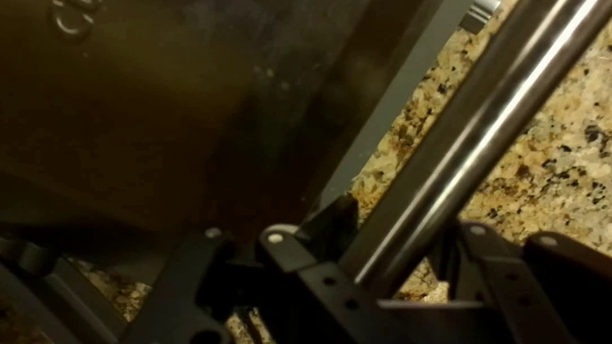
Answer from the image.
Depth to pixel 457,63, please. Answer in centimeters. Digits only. 29.4
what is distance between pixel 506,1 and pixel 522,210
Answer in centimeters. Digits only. 16.1
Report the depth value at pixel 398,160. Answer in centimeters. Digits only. 31.9
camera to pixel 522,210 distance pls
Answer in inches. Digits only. 13.2
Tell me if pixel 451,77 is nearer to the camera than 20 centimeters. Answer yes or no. no
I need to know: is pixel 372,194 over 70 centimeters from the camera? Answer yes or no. no
